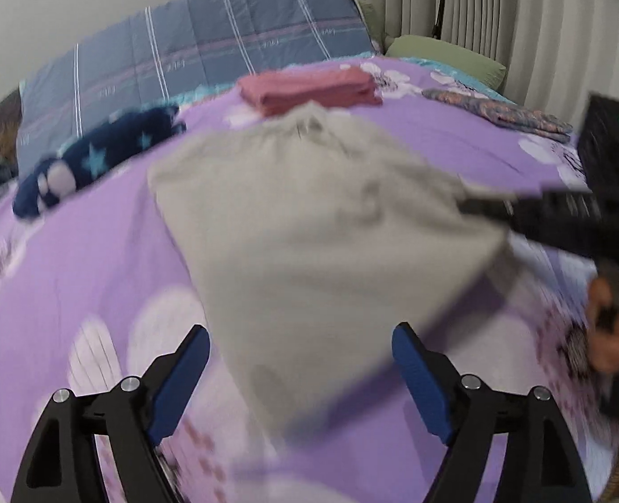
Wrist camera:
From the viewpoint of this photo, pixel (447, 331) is 0.16 m away.
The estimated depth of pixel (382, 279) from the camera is 0.15 m.
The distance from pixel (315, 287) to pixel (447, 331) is 0.09 m.
